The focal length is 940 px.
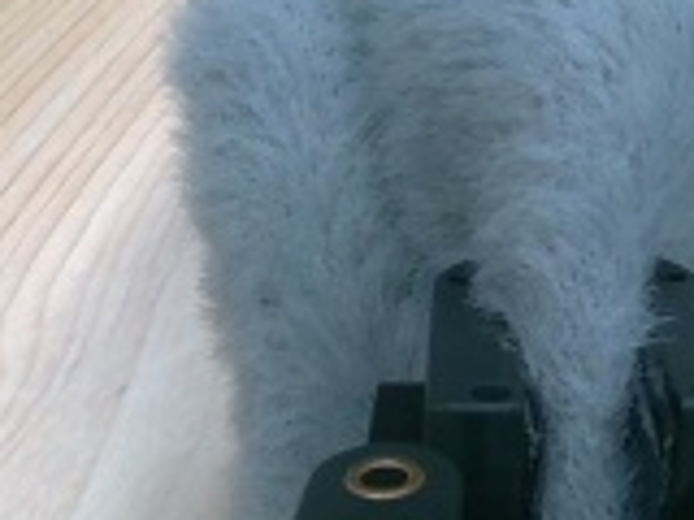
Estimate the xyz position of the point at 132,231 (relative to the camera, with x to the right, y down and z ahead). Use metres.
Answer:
(-0.043, -0.005, 0.205)

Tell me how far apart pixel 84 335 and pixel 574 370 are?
0.411ft

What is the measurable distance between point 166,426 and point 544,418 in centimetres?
10.8

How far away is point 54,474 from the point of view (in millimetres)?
180

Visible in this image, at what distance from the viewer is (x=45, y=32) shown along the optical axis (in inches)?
9.12

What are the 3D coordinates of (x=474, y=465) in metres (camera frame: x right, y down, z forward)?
(0.012, 0.019, 0.084)

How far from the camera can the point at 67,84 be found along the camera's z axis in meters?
0.224

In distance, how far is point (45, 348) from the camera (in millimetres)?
192

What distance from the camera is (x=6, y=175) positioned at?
0.697 feet

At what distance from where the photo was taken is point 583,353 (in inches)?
3.62

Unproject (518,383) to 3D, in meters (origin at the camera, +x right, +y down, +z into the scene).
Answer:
(0.016, 0.012, 0.088)

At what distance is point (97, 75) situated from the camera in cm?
22.5

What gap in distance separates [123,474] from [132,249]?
0.048 m

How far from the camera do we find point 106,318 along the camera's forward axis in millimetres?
195

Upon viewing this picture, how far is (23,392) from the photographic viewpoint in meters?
0.188
